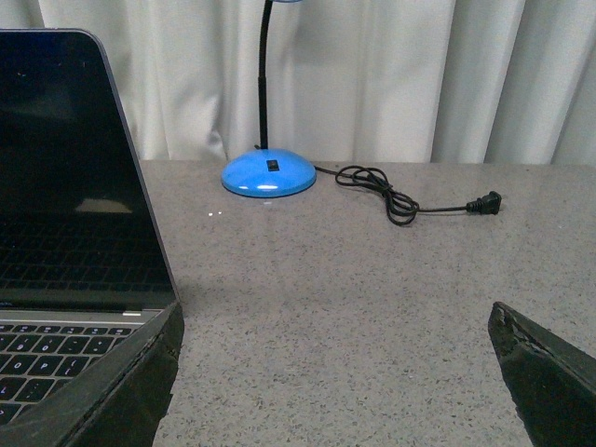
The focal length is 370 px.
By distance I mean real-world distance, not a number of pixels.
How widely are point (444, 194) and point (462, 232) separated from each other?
0.102 meters

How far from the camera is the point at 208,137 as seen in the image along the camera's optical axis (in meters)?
0.615

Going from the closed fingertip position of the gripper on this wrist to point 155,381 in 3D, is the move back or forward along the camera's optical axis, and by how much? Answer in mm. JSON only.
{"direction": "back", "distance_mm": 18}

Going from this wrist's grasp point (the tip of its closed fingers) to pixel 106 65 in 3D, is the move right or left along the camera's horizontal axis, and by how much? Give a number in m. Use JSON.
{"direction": "left", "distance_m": 0.105}

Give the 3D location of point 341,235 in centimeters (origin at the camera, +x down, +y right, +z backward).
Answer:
(0.8, 5.1, -43.9)

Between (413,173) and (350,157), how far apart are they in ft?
0.375

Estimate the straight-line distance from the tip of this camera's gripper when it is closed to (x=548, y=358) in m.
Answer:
0.051

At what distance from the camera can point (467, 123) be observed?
0.607 m

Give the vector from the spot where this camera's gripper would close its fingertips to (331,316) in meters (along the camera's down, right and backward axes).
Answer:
(0.055, 0.022, -0.226)

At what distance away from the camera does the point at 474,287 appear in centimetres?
35.8

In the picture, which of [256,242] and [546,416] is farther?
[256,242]

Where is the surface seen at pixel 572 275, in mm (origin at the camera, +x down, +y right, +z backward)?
(48, 279, -373)

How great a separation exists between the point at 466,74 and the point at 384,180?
0.218m

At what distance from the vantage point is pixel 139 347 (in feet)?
0.252

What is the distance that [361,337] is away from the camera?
30.3 cm

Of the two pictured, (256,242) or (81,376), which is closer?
(81,376)

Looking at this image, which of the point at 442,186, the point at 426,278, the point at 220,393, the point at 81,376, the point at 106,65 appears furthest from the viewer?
the point at 442,186

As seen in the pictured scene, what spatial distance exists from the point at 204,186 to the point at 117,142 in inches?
13.48

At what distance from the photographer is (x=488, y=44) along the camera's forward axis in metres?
0.541

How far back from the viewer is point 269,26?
516 mm

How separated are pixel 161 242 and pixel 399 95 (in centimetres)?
47.0

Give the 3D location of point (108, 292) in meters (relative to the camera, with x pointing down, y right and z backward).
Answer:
(0.053, -0.155, -0.302)

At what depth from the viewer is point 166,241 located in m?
0.428

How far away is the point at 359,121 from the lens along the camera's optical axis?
621 mm

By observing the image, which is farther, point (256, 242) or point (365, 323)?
point (256, 242)

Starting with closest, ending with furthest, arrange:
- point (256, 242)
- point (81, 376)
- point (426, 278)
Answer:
point (81, 376) → point (426, 278) → point (256, 242)

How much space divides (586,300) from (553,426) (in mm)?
344
